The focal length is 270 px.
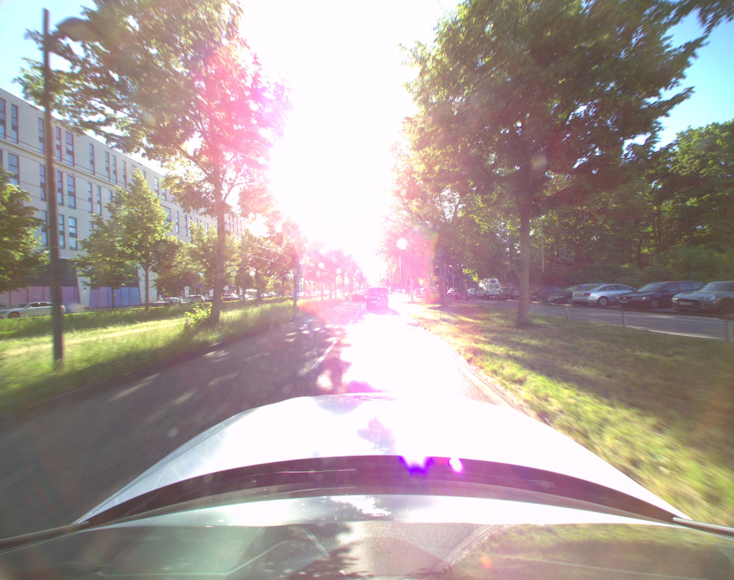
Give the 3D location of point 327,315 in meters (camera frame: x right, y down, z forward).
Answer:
(-2.86, 1.67, 17.47)

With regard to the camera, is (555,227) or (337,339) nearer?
(337,339)

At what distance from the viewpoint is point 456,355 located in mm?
6203

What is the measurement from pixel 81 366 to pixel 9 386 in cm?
109

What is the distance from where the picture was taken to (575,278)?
2806 centimetres

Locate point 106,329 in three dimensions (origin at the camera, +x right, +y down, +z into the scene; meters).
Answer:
(-11.56, 1.75, 11.94)

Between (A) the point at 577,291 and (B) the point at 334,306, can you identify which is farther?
(B) the point at 334,306

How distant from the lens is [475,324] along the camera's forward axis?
34.8 feet

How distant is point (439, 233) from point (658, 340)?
14.2 meters

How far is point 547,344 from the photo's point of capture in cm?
661

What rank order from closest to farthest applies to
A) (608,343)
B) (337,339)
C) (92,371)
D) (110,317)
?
1. (92,371)
2. (608,343)
3. (337,339)
4. (110,317)

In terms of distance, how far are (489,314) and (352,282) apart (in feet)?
187

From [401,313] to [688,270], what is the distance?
72.9 feet

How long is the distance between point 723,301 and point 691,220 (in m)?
36.4

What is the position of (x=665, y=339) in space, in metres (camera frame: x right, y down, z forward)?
(6.74, 1.16, 6.31)

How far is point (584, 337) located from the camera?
7.24 meters

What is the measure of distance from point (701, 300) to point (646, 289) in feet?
12.6

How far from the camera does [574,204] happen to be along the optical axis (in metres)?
7.45

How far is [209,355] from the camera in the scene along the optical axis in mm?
6734

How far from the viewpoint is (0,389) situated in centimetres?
354

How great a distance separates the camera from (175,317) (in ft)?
57.7

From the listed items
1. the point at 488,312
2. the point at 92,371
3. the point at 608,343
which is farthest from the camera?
the point at 488,312
